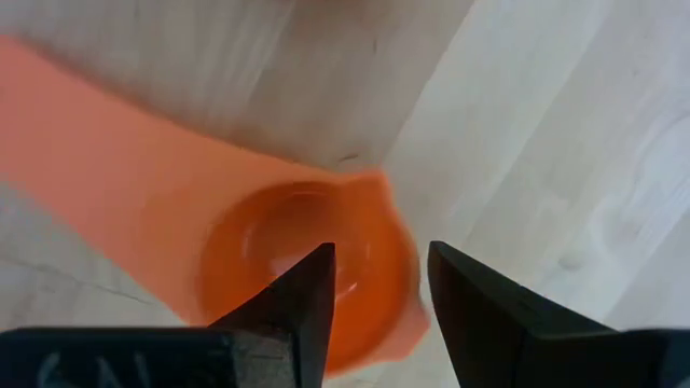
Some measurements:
Q1. Q: lateral offset of the orange measuring cup at (272,239) from the end effector's fingertips. Measure in meters. Return JSON. Use signs: + is right.
A1. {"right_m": -0.035}

Q2. How far does the orange measuring cup at (272,239) lie from the point of view of this shot? Measure in meters. Return JSON.
A2. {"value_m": 0.115}

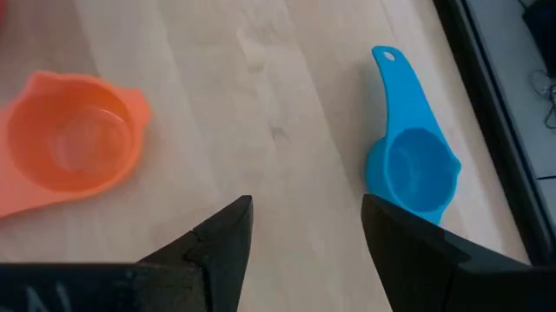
Q3. Q: lateral offset of the light blue cup at (413,169) from the end effector's fingertips. Measure in meters. Return JSON. Use signs: + is right.
A3. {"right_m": 0.090}

Q4. How far does the orange cup at (75,142) lie from the point of view of this shot? Measure in meters. Return JSON.
A4. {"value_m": 0.152}

